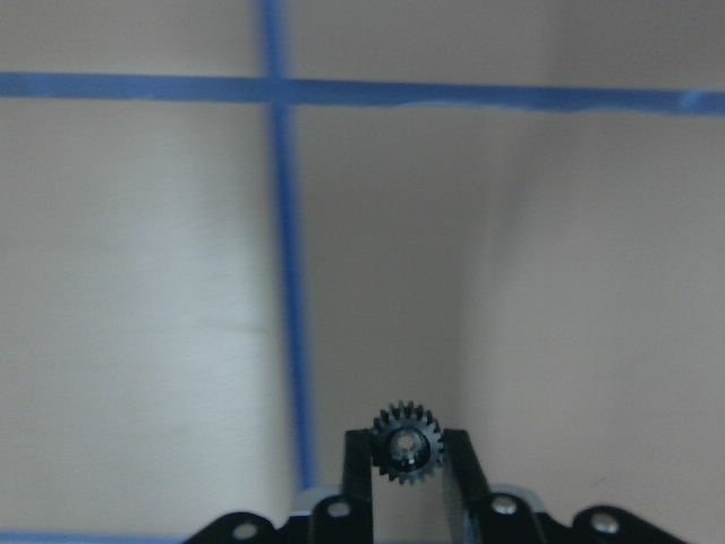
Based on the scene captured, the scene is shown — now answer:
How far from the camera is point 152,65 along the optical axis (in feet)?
0.732

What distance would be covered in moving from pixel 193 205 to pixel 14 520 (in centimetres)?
22.5

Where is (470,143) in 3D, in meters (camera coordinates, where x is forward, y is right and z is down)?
(0.233, 0.046, -0.058)

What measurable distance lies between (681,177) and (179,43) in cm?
22.7

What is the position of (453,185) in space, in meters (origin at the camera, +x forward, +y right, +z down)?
(0.239, 0.040, -0.040)

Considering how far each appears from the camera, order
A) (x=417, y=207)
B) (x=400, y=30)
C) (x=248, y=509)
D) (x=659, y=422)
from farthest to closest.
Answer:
1. (x=248, y=509)
2. (x=659, y=422)
3. (x=417, y=207)
4. (x=400, y=30)

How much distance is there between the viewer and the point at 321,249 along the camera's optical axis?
24.9 cm

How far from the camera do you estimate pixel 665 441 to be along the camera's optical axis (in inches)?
11.14

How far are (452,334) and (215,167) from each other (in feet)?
0.455

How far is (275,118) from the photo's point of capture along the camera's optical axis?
230 mm

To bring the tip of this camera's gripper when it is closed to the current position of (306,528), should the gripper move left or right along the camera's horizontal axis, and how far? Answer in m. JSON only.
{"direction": "left", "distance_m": 0.025}

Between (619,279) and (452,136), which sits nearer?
(452,136)

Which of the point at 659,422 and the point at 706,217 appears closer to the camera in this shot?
the point at 706,217

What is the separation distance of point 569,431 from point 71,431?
26.8 cm

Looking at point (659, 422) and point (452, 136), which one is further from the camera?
point (659, 422)

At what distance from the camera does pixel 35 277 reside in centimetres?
25.5

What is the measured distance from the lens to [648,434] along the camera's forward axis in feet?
0.923

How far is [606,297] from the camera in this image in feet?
0.839

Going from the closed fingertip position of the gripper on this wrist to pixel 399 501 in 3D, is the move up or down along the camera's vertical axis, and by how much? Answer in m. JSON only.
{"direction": "down", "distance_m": 0.071}

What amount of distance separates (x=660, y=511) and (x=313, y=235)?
25.2cm

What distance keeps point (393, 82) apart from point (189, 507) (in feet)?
0.834

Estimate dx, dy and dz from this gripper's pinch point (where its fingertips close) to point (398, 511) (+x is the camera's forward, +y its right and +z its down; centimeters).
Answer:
(13.9, 0.6, 7.8)

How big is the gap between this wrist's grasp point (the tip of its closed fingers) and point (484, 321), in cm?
11.6

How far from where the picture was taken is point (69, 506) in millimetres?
301

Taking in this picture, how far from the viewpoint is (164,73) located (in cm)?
22.4

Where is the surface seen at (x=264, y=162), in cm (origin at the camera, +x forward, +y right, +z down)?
(23.6, -4.5, -5.0)

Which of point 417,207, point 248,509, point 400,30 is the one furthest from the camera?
point 248,509
